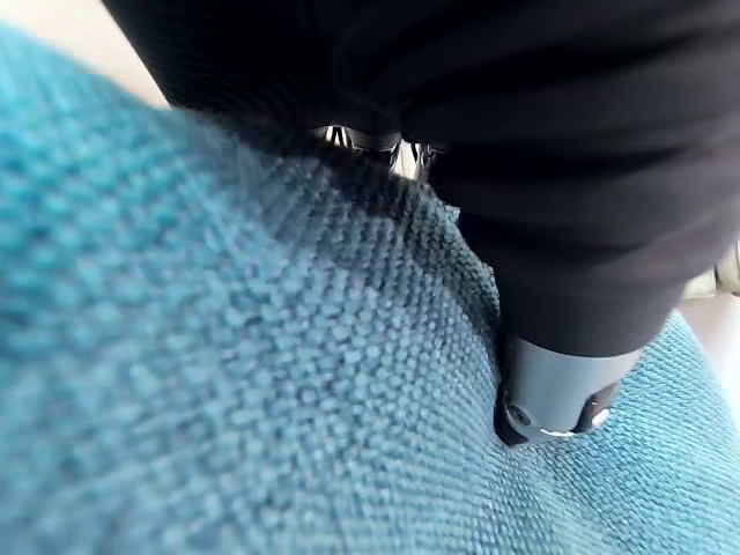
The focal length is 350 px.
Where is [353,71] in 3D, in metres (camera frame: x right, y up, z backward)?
(-0.005, 0.038, -0.062)

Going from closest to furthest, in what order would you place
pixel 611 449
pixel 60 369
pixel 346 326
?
pixel 60 369 < pixel 346 326 < pixel 611 449

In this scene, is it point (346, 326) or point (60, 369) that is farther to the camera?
point (346, 326)

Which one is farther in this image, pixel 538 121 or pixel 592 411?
pixel 592 411

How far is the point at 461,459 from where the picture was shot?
7.5 cm

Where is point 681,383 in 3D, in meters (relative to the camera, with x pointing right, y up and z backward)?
(0.103, -0.033, -0.120)

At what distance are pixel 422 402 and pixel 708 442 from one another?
0.362 ft

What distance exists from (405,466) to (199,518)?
0.03 meters

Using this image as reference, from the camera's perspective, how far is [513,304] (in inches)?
2.92

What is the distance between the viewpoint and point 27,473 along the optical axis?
35mm

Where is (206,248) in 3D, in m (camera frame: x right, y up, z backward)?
(-0.024, 0.006, -0.049)

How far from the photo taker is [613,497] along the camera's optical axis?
0.10 meters

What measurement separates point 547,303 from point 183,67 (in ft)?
0.29

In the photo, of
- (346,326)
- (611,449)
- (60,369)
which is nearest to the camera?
(60,369)

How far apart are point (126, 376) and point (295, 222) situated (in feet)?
0.11

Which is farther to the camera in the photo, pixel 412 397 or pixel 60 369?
pixel 412 397

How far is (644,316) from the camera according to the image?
6.5cm

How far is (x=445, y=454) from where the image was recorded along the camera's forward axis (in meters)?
0.07

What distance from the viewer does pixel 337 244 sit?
0.226 feet

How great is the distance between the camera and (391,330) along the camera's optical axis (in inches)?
2.66

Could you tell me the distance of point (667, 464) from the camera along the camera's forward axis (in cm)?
10.6

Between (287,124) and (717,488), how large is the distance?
159mm

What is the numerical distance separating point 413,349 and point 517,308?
0.96 inches
